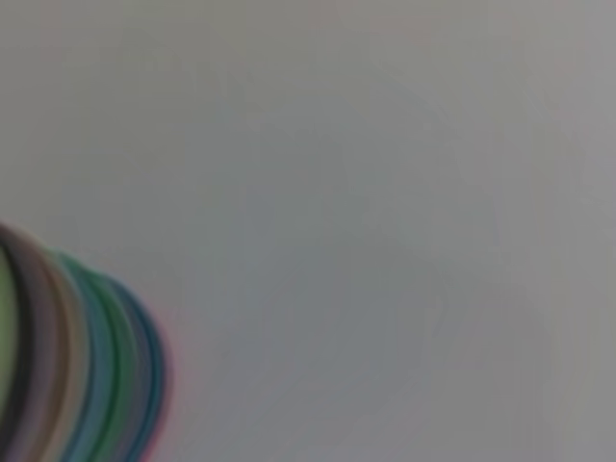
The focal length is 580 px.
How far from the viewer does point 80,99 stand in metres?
0.554

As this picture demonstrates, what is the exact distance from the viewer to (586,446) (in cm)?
42.2

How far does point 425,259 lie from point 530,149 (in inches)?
5.16

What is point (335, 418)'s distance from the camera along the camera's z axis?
0.456 m

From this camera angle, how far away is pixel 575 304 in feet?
1.493

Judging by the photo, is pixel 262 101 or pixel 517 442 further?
pixel 262 101

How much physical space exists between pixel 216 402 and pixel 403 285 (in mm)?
181

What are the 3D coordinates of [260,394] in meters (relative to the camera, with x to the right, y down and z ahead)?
(-0.043, 0.129, 0.467)

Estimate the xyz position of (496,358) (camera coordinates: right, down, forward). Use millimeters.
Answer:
(141, 98, 454)

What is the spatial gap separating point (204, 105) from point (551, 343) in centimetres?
36.3

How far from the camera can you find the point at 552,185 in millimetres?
489

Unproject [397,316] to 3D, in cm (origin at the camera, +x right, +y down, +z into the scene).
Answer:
(6.9, 6.9, 48.2)

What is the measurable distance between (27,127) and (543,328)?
48.4 centimetres

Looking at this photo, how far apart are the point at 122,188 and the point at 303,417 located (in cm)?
25.8

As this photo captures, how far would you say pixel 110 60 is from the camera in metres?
0.564

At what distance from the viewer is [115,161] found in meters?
0.537

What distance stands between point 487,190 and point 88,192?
0.353 m

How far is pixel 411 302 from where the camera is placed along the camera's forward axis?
0.485m

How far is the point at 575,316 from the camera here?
0.452 metres

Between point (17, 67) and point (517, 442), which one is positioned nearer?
point (517, 442)
